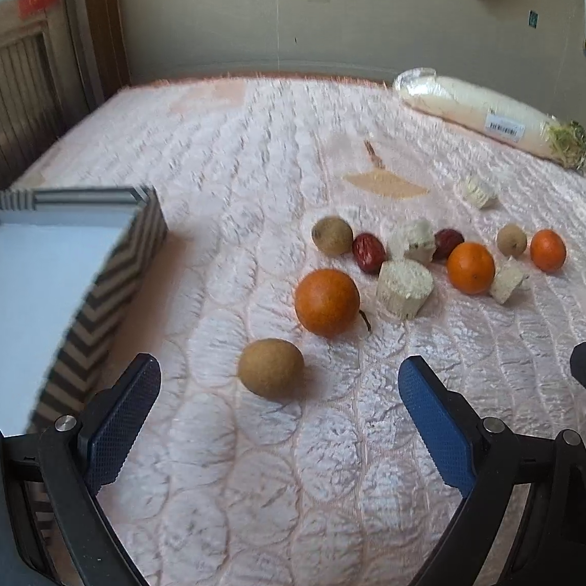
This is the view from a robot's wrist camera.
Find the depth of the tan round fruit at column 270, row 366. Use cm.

That's 12.4 cm.

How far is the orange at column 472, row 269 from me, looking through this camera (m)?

The orange at column 472, row 269 sits about 0.160 m away.

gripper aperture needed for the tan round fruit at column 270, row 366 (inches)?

1.0 in

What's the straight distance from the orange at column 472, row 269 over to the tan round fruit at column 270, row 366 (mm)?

Around 129 mm, point to point.

